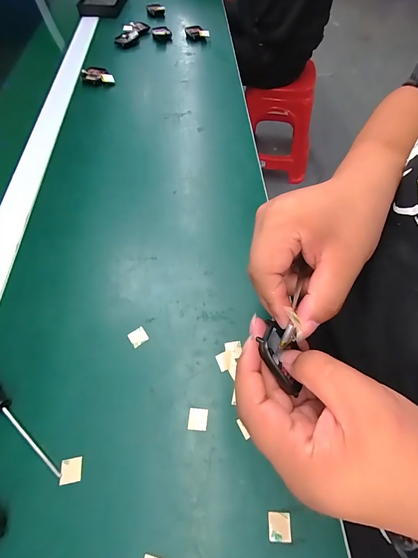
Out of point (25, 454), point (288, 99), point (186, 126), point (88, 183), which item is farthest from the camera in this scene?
point (288, 99)

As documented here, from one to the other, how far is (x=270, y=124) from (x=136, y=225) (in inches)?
55.19

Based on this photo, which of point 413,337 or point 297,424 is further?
point 413,337

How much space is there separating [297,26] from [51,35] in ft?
3.851

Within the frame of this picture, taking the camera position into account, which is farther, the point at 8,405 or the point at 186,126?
the point at 186,126

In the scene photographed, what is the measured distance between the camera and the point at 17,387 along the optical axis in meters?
0.273

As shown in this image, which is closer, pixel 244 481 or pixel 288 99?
pixel 244 481

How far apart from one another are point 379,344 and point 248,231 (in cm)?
17.5

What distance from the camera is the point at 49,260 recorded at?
0.337 m

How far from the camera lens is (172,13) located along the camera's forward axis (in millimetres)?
722

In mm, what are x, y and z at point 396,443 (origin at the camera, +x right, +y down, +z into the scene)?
(93, 80, 148)

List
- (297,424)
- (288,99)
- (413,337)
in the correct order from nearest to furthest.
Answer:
(297,424), (413,337), (288,99)

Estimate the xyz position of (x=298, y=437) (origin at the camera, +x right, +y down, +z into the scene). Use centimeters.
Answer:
(4.9, 8.4, 16.5)

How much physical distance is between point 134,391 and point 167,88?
49.0cm

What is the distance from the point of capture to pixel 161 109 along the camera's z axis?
45.9cm

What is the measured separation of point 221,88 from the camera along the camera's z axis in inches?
19.04

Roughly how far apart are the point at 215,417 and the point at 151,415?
54 mm

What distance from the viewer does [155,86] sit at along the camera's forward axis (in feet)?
1.596

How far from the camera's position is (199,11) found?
68.6cm

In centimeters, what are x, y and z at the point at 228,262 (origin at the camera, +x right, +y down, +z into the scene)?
(2.3, -2.0, 32.3)

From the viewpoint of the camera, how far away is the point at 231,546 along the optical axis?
0.221m

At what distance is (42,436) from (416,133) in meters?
0.402

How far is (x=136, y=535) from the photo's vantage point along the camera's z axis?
227 mm
